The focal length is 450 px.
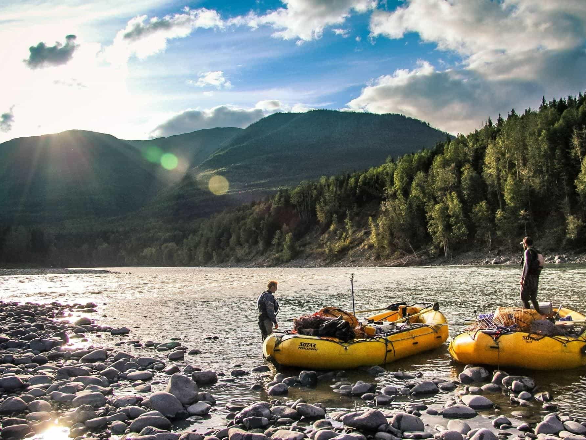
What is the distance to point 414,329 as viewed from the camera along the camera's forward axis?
46.5 feet

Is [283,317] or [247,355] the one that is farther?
[283,317]

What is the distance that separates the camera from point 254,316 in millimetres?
22513

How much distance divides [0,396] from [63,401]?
1454 millimetres

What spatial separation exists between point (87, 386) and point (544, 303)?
12963mm

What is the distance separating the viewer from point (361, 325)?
14.7 metres

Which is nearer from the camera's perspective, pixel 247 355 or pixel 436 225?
pixel 247 355

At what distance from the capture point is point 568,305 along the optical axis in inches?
852

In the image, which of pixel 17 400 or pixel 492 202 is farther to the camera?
pixel 492 202

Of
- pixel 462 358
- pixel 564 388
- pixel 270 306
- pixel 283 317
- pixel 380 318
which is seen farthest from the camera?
pixel 283 317

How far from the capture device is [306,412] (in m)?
8.94

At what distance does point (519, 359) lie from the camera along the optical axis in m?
11.6

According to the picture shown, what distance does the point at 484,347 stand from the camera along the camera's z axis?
11880mm

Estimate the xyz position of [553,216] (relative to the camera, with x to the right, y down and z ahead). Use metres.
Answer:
(40.06, -0.49, 68.55)

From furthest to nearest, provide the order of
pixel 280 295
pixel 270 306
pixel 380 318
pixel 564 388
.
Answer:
pixel 280 295 → pixel 380 318 → pixel 270 306 → pixel 564 388

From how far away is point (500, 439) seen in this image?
292 inches

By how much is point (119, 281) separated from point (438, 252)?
52.0 meters

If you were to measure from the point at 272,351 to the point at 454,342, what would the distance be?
5.19m

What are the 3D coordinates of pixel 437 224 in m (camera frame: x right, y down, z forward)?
(24.61, 0.74, 76.63)

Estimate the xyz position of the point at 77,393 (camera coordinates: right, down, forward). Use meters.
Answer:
(-4.66, 3.77, 9.90)

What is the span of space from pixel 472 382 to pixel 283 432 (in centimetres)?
572

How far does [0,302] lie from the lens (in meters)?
31.6

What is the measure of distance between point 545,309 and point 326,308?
674 cm
